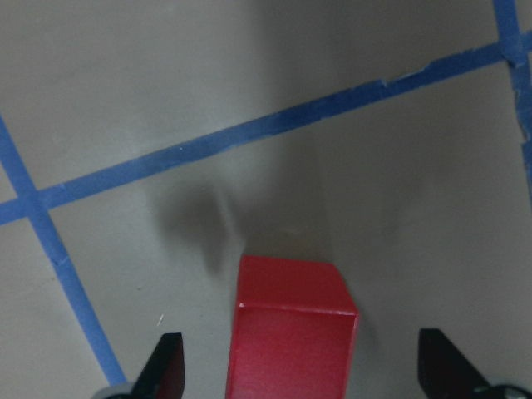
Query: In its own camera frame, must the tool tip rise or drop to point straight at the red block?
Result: up
